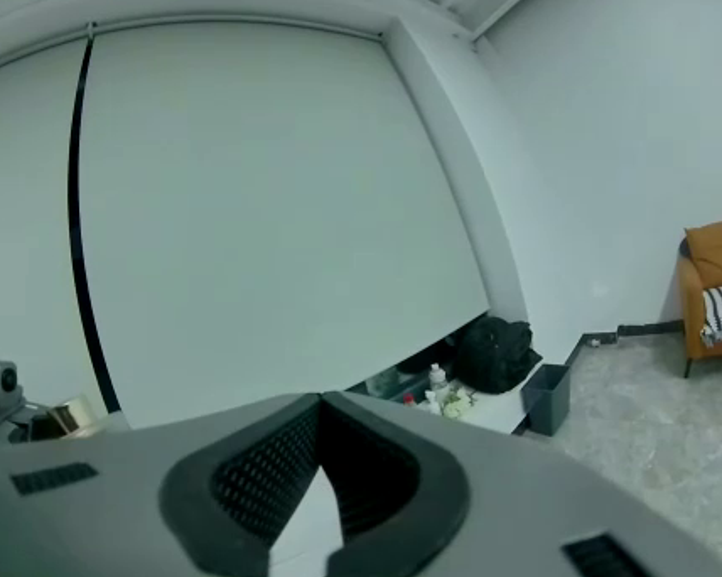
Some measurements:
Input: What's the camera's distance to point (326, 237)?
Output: Roughly 0.960 metres.
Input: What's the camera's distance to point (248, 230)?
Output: Roughly 0.817 metres.
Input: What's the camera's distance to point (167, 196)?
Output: Roughly 0.683 metres.
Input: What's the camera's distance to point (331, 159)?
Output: Roughly 1.012 metres.
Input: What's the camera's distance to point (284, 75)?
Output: Roughly 0.946 metres.
